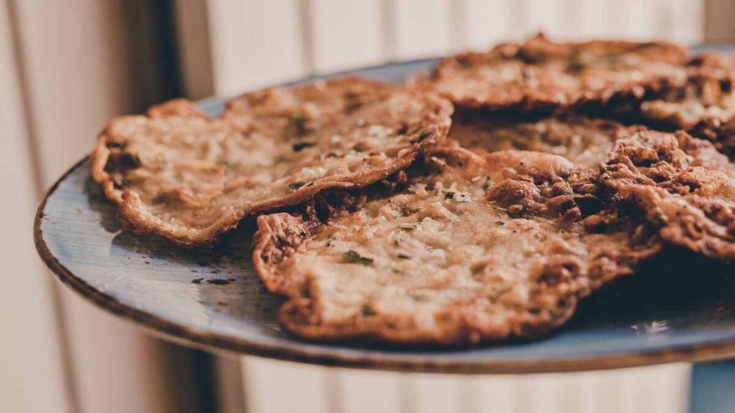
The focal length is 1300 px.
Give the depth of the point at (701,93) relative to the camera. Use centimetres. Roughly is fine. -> about 42 cm
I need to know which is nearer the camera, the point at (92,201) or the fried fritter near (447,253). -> the fried fritter near (447,253)
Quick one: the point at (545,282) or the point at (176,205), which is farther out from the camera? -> the point at (176,205)
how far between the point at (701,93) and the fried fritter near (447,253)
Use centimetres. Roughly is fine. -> about 13 cm
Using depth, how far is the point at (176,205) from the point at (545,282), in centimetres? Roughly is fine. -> about 12 cm
